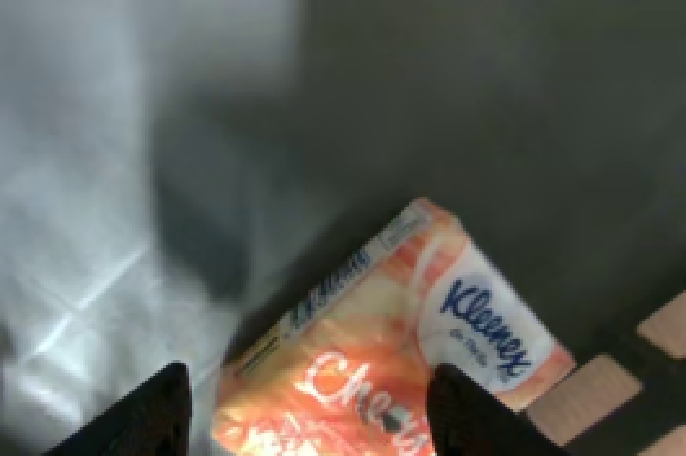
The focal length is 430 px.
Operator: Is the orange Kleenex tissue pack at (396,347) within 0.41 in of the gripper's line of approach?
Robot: no
